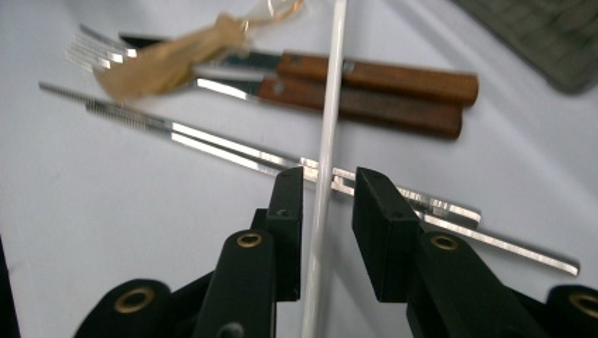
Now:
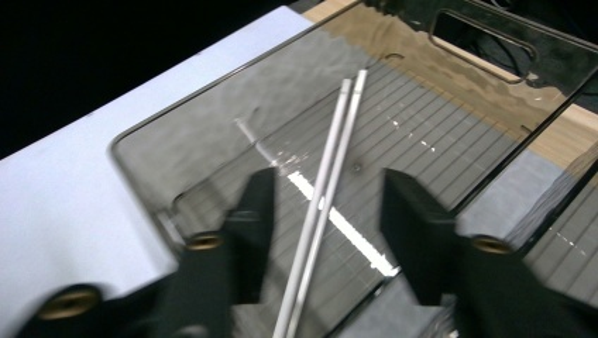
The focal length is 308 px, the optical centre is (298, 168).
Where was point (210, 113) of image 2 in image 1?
out of view
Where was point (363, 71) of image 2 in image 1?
out of view
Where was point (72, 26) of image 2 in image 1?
out of view
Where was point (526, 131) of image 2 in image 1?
out of view
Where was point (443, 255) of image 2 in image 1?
on the gripper
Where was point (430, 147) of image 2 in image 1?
out of view
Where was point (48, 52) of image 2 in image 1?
out of view
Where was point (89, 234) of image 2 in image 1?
out of view
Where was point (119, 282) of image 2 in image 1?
out of view
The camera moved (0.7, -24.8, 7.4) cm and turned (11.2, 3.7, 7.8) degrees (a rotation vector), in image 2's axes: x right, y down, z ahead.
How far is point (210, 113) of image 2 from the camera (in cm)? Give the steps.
Match in image 1: out of view, so can't triangulate
Depth by eye ≈ 21.0 cm
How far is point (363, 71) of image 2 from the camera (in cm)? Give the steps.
Match in image 1: out of view, so can't triangulate
Depth by eye ≈ 28.8 cm
